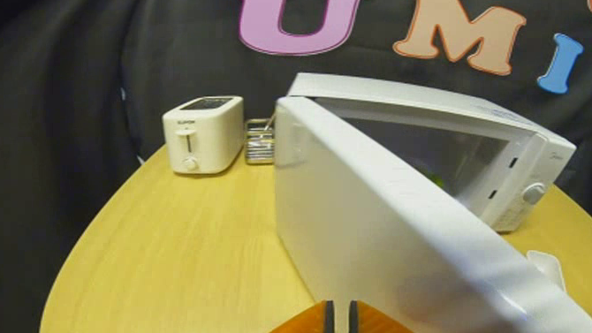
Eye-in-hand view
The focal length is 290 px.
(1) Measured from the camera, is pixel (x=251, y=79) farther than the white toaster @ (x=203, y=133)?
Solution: Yes
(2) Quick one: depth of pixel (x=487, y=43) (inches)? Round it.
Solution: 22
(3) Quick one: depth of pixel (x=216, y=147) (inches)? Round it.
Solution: 21
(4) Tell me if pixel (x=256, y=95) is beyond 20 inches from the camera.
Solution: Yes
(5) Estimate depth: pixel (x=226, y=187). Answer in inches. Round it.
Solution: 21
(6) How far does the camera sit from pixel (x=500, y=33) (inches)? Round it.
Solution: 20
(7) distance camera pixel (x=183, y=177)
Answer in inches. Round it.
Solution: 22
